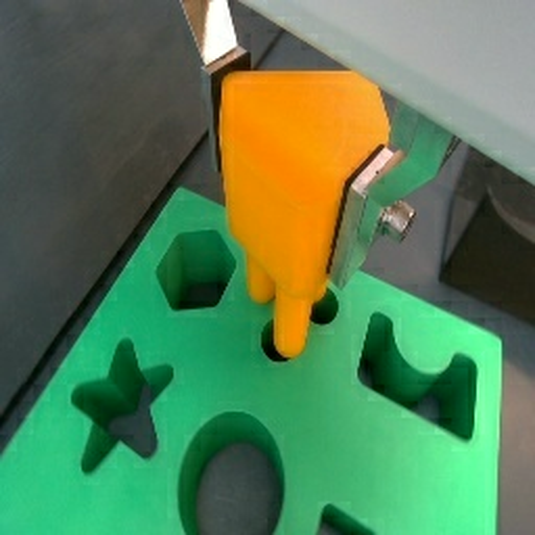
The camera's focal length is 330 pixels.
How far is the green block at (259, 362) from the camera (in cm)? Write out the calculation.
Real size ≈ 24.7 cm
Edges: (65, 362), (500, 362)
Size in the image = 500 - 65 = 435 px
Depth = focal length * real size / size in the image = 330 * 24.7 / 435 = 18.7 cm
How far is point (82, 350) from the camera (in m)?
0.190
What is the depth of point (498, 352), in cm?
18.5
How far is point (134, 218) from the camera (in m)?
0.288
